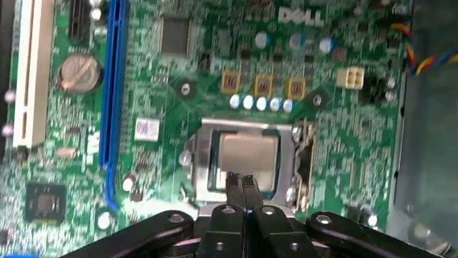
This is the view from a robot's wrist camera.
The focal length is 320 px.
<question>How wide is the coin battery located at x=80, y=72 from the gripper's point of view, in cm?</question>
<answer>2.3cm</answer>
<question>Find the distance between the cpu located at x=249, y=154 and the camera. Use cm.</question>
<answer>17.7cm</answer>
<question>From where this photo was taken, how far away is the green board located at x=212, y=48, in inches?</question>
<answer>7.0in</answer>
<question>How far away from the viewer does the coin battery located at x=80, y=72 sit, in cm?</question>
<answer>16.9cm</answer>
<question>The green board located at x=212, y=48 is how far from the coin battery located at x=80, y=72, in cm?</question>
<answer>7.2cm</answer>
